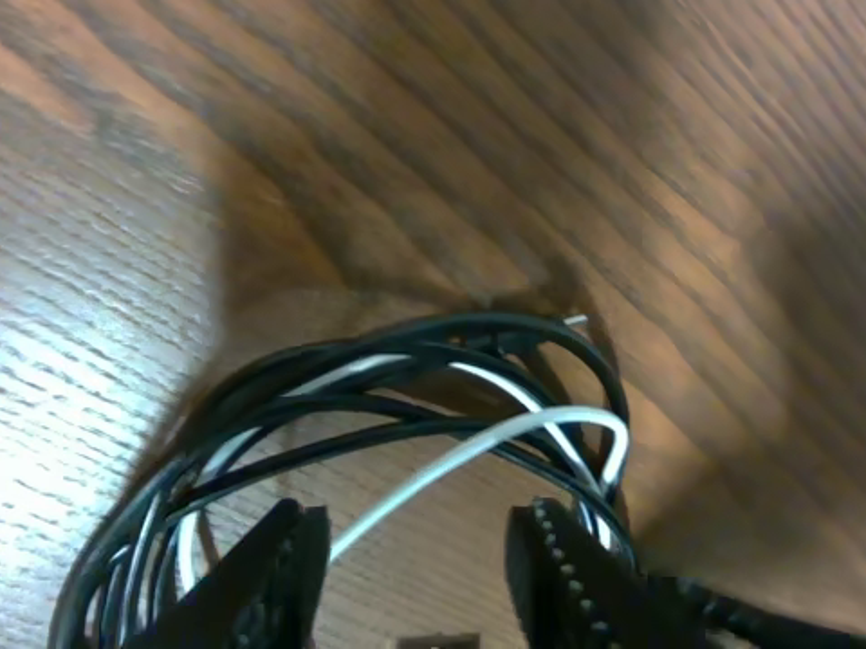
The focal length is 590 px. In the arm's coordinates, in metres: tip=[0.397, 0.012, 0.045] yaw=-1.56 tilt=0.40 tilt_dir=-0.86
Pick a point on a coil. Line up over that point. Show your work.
Coil: at (453, 334)
Where the gripper would land: (353, 424)
Offset right in the picture ≈ 0.025 m
Offset up in the picture ≈ 0.021 m
Picture right, in the arm's axes = (cos(yaw), sin(yaw)) = (cos(-1.56), sin(-1.56)) = (0.011, -1.000)
Picture up, in the arm's axes = (-sin(yaw), cos(yaw)) = (1.000, 0.011)
Move = offset right × picture right + offset up × picture up = 0.025 × (0.011, -1.000) + 0.021 × (1.000, 0.011) = (0.021, -0.025) m
Goal = tip + move = (0.397, 0.012) + (0.021, -0.025) = (0.418, -0.013) m
Length of the move = √(0.021² + (-0.025)²) = 0.033 m
Lined up to begin with (within 0.02 m)? 0.033 ≥ 0.02, so no
